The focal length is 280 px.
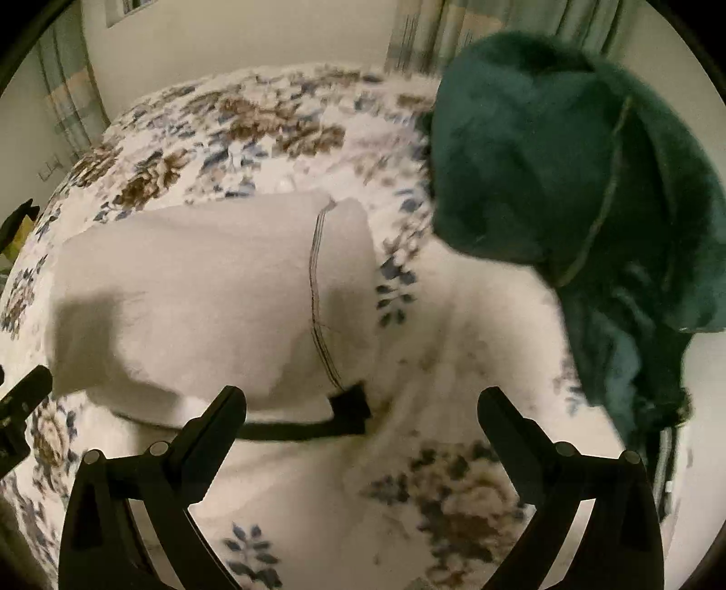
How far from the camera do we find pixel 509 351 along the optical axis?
329mm

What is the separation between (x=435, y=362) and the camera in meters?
0.316

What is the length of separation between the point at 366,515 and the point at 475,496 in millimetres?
135

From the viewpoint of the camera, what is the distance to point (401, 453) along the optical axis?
0.274 metres

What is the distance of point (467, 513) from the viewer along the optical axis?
0.246 m

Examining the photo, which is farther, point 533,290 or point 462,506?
point 533,290

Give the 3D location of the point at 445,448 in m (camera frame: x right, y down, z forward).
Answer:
(0.096, 0.170, 0.280)

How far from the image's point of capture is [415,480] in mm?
262

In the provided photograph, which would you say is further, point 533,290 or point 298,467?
point 533,290

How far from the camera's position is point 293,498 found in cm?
23.1

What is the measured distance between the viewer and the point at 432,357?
318mm

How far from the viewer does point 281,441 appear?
254 millimetres

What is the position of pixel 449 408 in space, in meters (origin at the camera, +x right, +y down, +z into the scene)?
(0.102, 0.126, 0.298)

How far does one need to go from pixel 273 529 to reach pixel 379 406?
0.612ft

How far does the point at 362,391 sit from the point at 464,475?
0.166m

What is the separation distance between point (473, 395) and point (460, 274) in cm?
16.0
